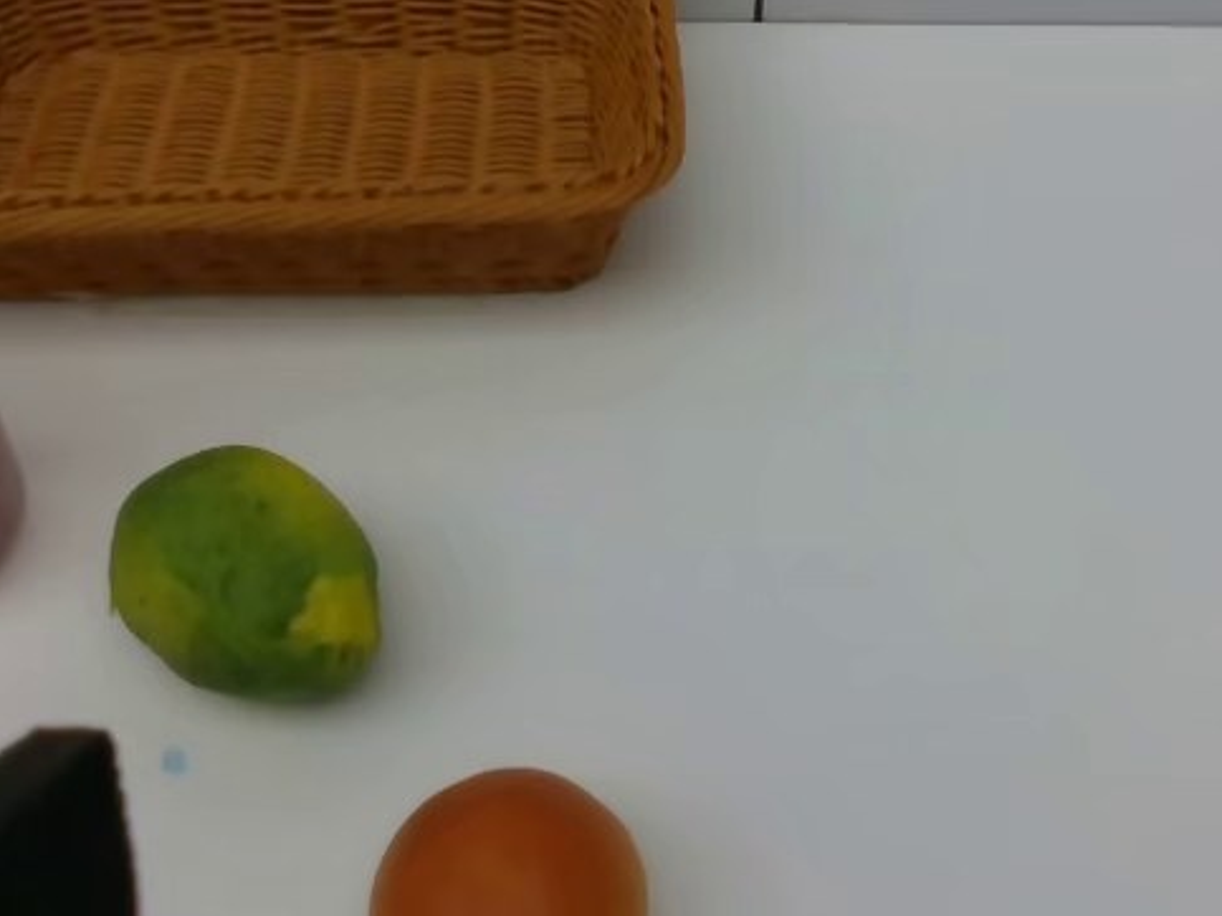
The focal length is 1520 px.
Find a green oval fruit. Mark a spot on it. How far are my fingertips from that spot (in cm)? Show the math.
Where the fingertips would meet: pixel (742, 792), depth ≈ 12.0 cm
Green oval fruit: pixel (244, 573), depth ≈ 39.1 cm
Forward = object depth - fingertip depth = 39.1 - 12.0 = 27.1 cm
Right of the fingertips ≈ -11.7 cm
Down from the fingertips ≈ 1.3 cm
Distance = sqrt(forward^2 + right^2 + down^2) = sqrt(27.1^2 + (-11.7)^2 + 1.3^2) = 29.5 cm
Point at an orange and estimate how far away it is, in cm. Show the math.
Position in the image: (509, 894)
Edges: (375, 883), (643, 883)
Size in pixels = 643 - 375 = 268 px
Physical size ≈ 6.2 cm
Distance from the camera = focal length * physical size / size in pixels = 1520 * 6.2 / 268 = 35.2 cm
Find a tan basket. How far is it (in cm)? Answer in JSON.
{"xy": [385, 92], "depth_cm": 61.7}
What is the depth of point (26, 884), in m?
0.104
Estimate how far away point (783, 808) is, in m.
0.409
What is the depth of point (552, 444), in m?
0.498
